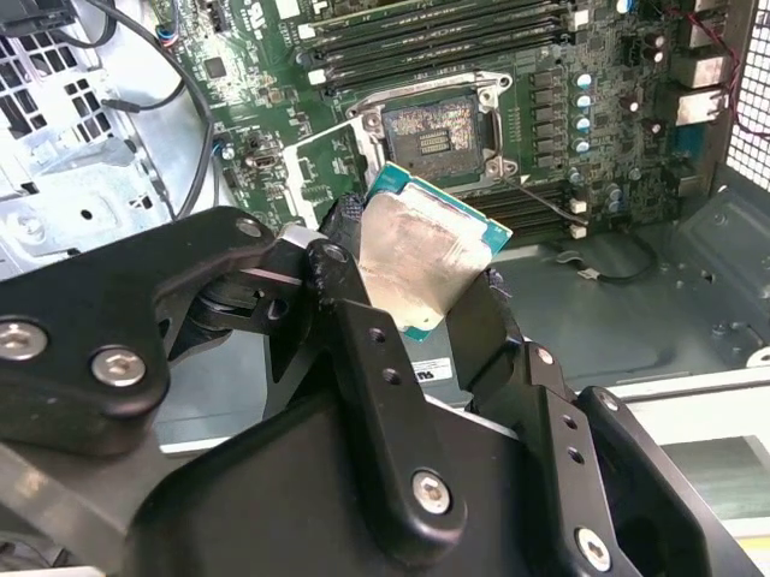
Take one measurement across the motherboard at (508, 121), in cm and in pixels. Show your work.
True size ≈ 30.1 cm
Edge pixels: (217, 121), (710, 121)
Size in pixels = 710 − 217 = 493 px
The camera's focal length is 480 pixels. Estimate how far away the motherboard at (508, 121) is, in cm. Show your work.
Depth = focal length × true size ÷ size in pixels = 480 × 30.1 ÷ 493 = 29.3 cm
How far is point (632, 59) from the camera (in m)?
0.27
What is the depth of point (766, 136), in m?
0.24
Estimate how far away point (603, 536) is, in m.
0.07
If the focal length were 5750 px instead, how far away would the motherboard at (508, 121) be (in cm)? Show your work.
Depth = focal length × true size ÷ size in pixels = 5750 × 30.1 ÷ 493 = 351.1 cm
